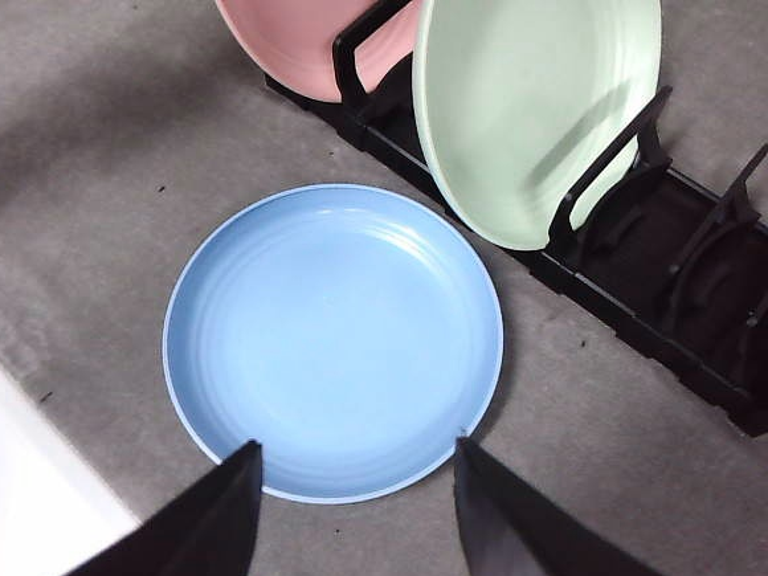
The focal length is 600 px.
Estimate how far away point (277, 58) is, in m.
0.39
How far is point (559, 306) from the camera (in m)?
0.38
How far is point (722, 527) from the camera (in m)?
0.33
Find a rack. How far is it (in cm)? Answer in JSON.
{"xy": [702, 305], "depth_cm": 36.1}
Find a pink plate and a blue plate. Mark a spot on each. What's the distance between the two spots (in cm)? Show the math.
Pink plate: pixel (298, 40), depth ~ 40.4 cm
Blue plate: pixel (333, 344), depth ~ 37.0 cm
Gap across the image ~ 20.6 cm
Depth gap = 40.4 - 37.0 = 3.4 cm
Distance = sqrt(gap across the image**2 + depth gap**2) = sqrt(20.6**2 + 3.4**2) = 20.9 cm
